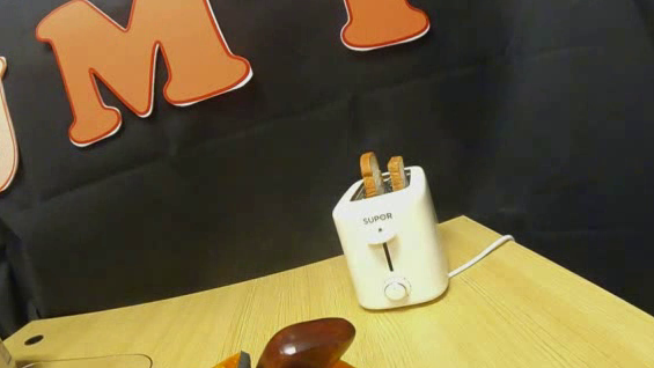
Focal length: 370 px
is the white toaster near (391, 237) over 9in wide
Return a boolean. False
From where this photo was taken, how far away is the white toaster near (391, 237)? Approximately 15.7in.
